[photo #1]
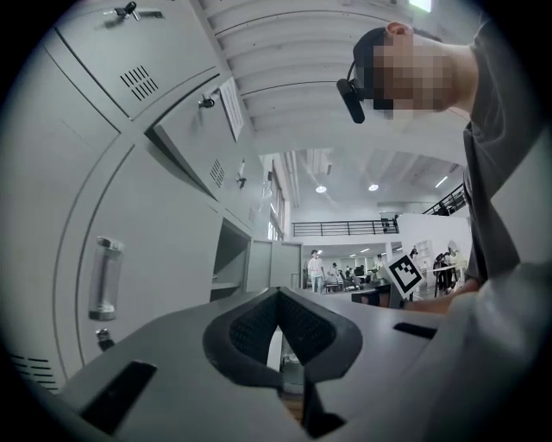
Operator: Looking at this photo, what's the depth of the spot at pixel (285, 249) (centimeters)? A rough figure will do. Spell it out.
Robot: Sixty-two centimetres.
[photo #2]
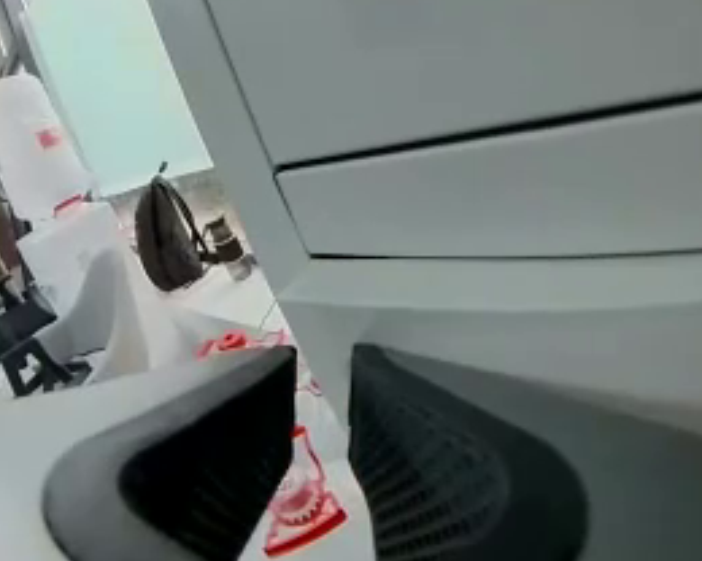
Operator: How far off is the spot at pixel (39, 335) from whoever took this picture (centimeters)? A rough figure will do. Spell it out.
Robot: One hundred centimetres.
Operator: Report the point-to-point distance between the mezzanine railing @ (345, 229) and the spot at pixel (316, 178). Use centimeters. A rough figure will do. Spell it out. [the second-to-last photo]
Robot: Two hundred ninety-two centimetres.
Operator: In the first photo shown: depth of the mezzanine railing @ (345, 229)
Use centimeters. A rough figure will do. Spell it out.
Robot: Five hundred ninety-seven centimetres.
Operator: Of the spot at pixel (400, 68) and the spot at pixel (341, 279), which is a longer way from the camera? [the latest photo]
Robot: The spot at pixel (341, 279).
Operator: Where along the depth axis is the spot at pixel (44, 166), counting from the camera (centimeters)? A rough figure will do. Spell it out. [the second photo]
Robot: One hundred four centimetres.
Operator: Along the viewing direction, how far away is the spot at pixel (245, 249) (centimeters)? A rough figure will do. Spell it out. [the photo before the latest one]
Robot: Sixty-two centimetres.
